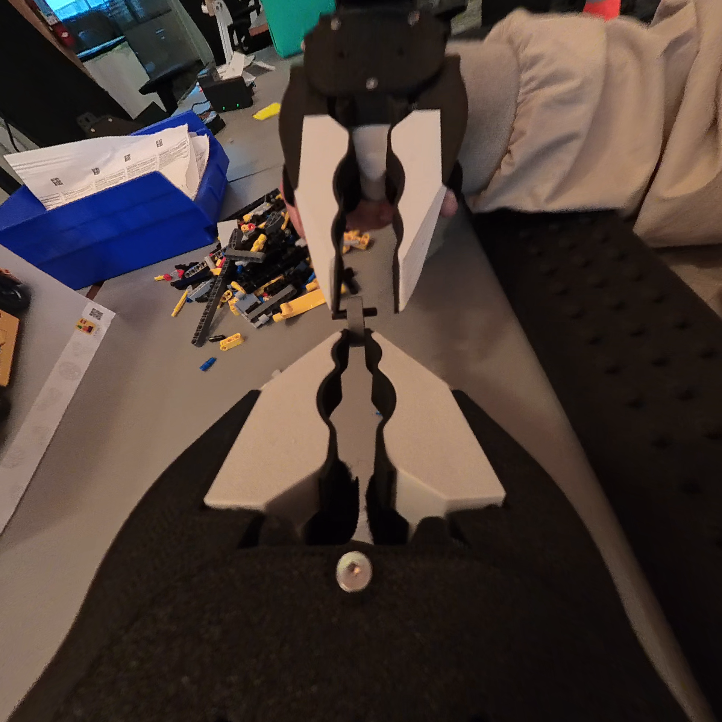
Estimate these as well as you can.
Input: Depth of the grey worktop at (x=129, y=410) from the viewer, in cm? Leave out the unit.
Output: 28.7
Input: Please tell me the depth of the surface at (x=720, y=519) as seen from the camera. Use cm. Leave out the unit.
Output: 13.0
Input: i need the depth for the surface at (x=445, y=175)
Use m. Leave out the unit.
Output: 0.147
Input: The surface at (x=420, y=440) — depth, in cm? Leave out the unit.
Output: 7.8
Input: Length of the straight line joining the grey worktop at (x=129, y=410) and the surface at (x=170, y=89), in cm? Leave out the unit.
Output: 150.1
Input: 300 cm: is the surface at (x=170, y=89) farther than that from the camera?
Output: No.
